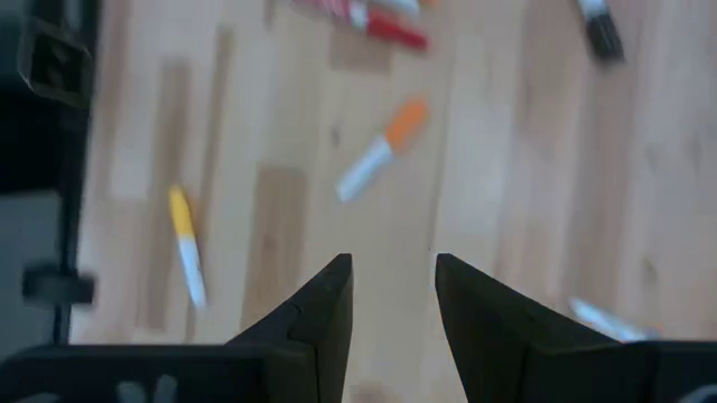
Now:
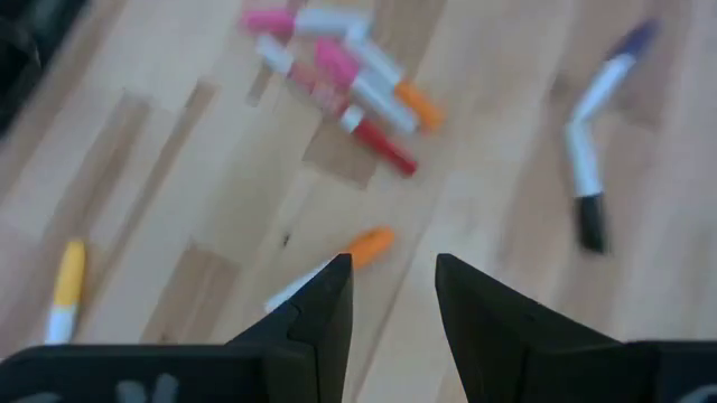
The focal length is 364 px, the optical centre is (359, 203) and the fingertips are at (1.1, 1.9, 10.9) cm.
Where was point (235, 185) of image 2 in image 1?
[280, 106]
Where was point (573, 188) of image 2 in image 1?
[581, 7]
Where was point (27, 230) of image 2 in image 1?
[135, 194]
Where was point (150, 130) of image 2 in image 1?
[195, 86]
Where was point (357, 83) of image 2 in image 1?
out of view
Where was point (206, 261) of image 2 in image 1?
[279, 174]
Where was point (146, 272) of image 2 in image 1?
[235, 197]
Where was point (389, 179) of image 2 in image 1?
[406, 58]
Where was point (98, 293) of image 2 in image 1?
[205, 223]
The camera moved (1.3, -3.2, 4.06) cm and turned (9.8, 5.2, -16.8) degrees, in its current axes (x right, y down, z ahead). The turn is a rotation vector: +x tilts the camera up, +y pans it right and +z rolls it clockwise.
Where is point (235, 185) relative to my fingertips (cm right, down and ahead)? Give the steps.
Match in image 1: (280, 106)
Lens distortion: small
Corrected for the turn = (280, 106) rotated by (-9.8, -5.2, 16.8) degrees = (271, 145)
Shift in y = 145 − 185 = -40 px
Pixels from centre = 145 − 203 = -58 px
Depth = (focal length × move down − pixels from centre × move ahead) ÷ shift = (364 × (-3.2) − (-58) × 4.06) ÷ (-40) = (-1164.8 − (-235.48)) ÷ (-40) = -929.32 ÷ (-40) = 23.2 cm
Right of the camera = (x − centre x) × depth ÷ focal length = (235 − 359) × 23.2 ÷ 364 = -7.9 cm
Down from the camera = (y − centre y) × depth ÷ focal length = (185 − 203) × 23.2 ÷ 364 = -1.1 cm
From the fingertips = (right, down, depth) − fingertips = (-7.9, -1.1, 23.2) − (1.1, 1.9, 10.9) = (-9.0, -3.0, 12.3) cm
Would the fingertips close on that exact spot? no
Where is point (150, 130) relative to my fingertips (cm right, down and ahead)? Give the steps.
Match in image 1: (195, 86)
Lens distortion: small
Corrected for the turn = (195, 86) rotated by (-9.8, -5.2, 16.8) degrees = (196, 102)
Shift in x = 196 − 150 = 46 px
Pixels from centre = 196 − 359 = -163 px
Depth = (focal length × move right − pixels from centre × move ahead) ÷ shift = (364 × 1.3 − (-163) × 4.06) ÷ 46 = (473.2 − (-661.78)) ÷ 46 = 1134.98 ÷ 46 = 24.7 cm
Right of the camera = (x − centre x) × depth ÷ focal length = (150 − 359) × 24.7 ÷ 364 = -14.2 cm
Down from the camera = (y − centre y) × depth ÷ focal length = (130 − 203) × 24.7 ÷ 364 = -5.0 cm
From the fingertips = (right, down, depth) − fingertips = (-14.2, -5.0, 24.7) − (1.1, 1.9, 10.9) = (-15.3, -6.9, 13.8) cm
Would the fingertips close on that exact spot? no
